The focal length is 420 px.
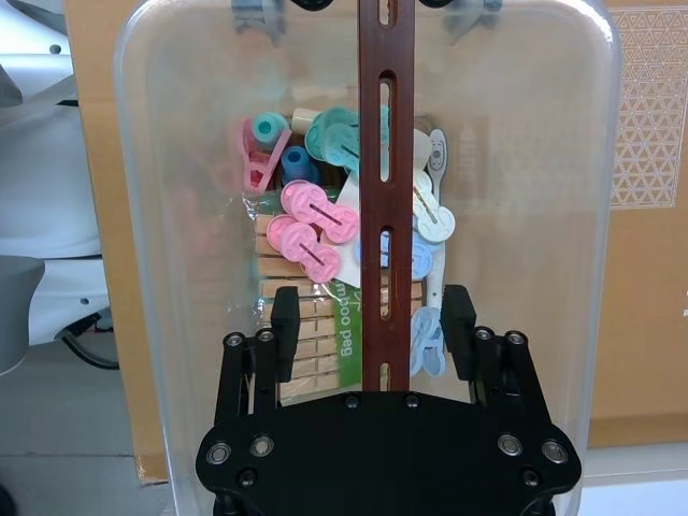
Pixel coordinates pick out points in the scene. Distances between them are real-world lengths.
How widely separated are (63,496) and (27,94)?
35.56 inches

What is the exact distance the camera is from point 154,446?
1.175 ft

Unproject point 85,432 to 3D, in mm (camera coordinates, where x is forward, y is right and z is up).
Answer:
(885, -544, -369)

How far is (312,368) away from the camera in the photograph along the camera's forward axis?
0.983 feet

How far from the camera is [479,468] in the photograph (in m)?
0.104

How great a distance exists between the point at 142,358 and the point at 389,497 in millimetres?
305

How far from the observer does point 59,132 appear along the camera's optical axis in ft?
1.399

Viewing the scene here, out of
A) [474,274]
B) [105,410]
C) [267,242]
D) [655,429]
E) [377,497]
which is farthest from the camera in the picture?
[105,410]

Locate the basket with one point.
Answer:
[130, 161]

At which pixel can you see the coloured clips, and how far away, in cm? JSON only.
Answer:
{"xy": [310, 232], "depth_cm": 26.6}

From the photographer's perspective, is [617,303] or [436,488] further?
[617,303]

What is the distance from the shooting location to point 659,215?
0.342 meters

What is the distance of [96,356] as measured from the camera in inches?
33.67

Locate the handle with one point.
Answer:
(387, 161)

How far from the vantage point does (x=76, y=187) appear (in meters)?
0.438

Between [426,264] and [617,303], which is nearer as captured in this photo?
[426,264]

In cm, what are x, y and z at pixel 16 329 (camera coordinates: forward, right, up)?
(33.5, -26.1, -5.7)

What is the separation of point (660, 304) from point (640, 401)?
92mm

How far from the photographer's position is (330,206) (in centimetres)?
26.5

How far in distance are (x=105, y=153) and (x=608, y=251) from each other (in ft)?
1.328
